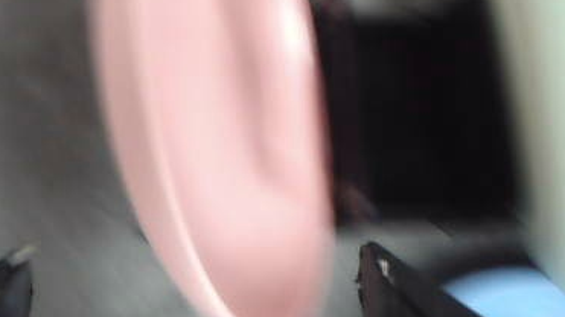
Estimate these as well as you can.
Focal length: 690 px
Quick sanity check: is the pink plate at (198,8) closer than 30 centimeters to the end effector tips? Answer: Yes.
